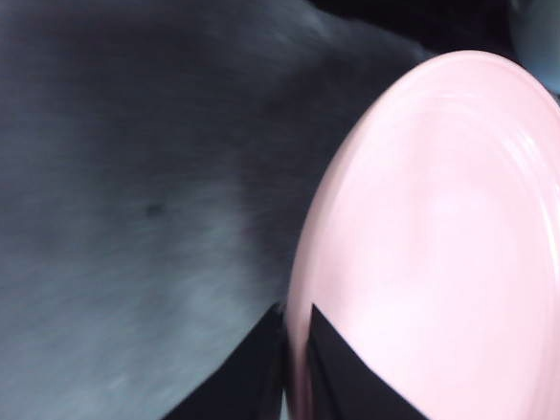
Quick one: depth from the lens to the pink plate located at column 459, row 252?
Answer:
~192 mm.
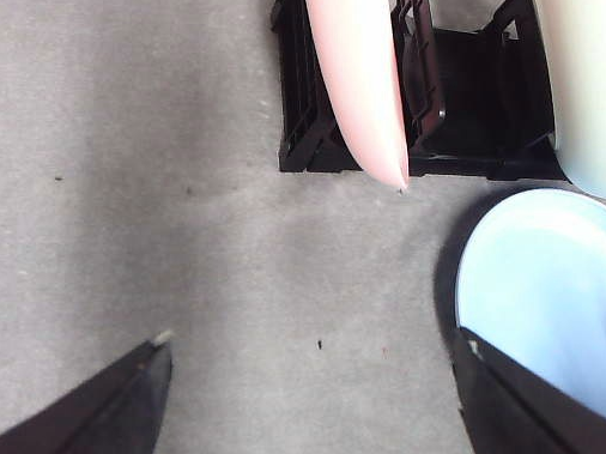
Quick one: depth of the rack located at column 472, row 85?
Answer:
~408 mm.
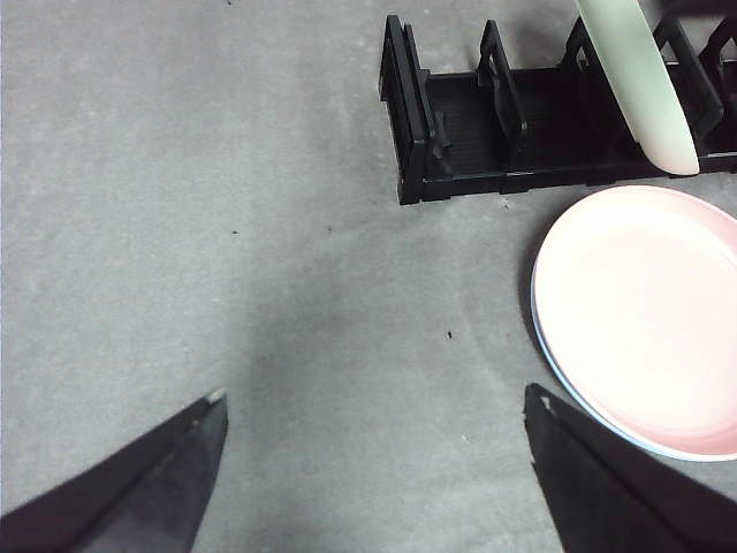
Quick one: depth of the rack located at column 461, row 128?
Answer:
~445 mm.
